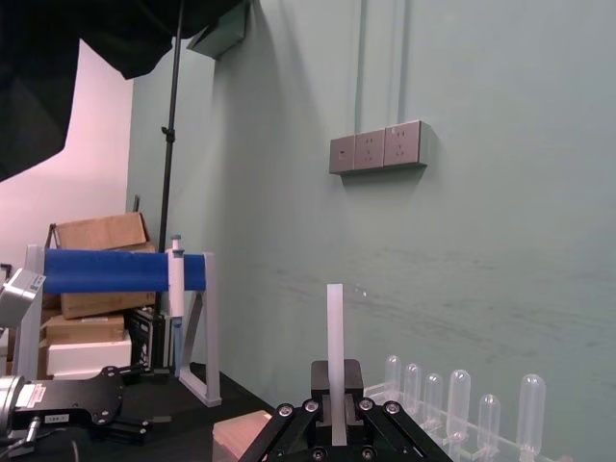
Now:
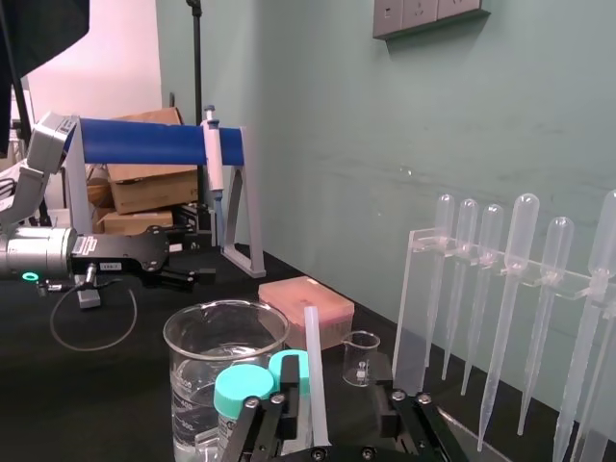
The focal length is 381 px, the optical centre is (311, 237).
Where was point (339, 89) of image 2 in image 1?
[298, 211]
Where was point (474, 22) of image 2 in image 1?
[414, 170]
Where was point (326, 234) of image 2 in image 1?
[284, 348]
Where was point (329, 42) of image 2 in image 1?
[290, 171]
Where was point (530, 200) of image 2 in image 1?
[463, 377]
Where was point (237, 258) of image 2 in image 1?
[192, 383]
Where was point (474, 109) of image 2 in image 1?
[419, 242]
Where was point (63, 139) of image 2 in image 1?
[30, 297]
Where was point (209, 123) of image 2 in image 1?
[174, 252]
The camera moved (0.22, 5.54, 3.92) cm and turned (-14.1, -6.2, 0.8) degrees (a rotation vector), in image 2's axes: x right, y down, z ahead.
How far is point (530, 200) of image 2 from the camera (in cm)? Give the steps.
Same point in image 1: (463, 377)
Lens distortion: small
Without the rotation = (463, 377) rotated by (14.1, 6.2, -0.8) degrees = (504, 279)
Disparity in y = 279 - 200 = 79 px
Pixels from centre = 279 - 237 = 42 px
Depth = (focal length * move down - pixels from centre * move ahead) / disparity = (381 * 5.54 - 42 * 3.92) / 79 = (2110.74 - 164.64) / 79 = 1946.1 / 79 = 24.6 cm
